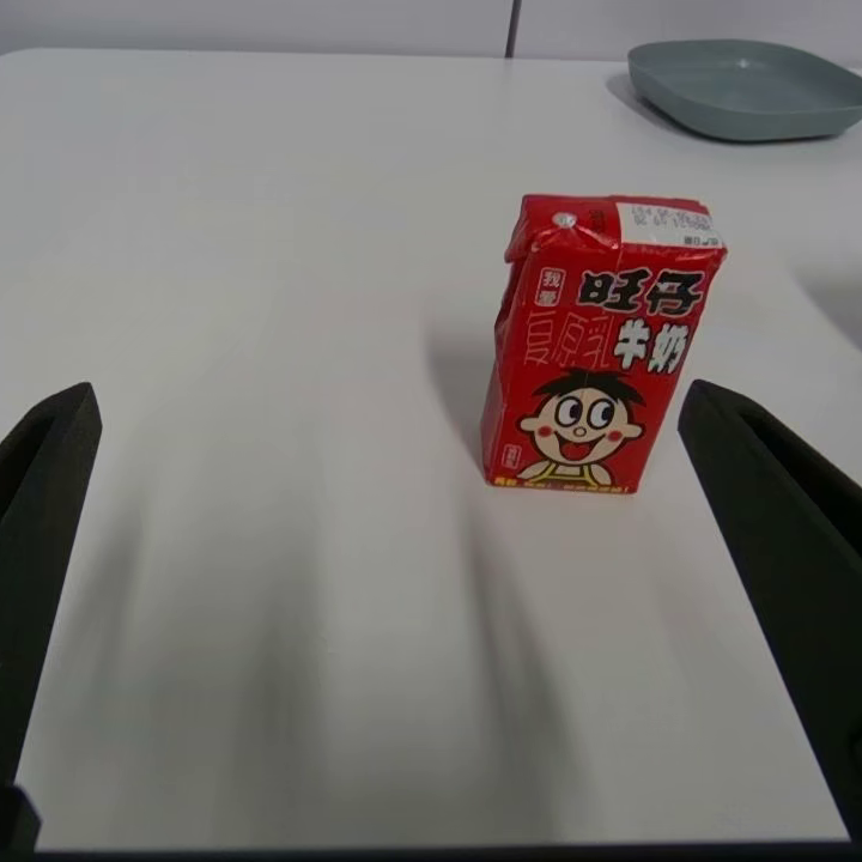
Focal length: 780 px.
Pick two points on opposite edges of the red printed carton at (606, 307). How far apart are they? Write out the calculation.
Real size ≈ 8.9 cm
Endpoints: (579, 491), (624, 196)
Apparent size = √((624 - 579)² + (491 - 196)²) = 298 px
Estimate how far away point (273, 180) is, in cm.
40.7
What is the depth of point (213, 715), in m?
0.185
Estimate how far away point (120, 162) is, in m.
0.421
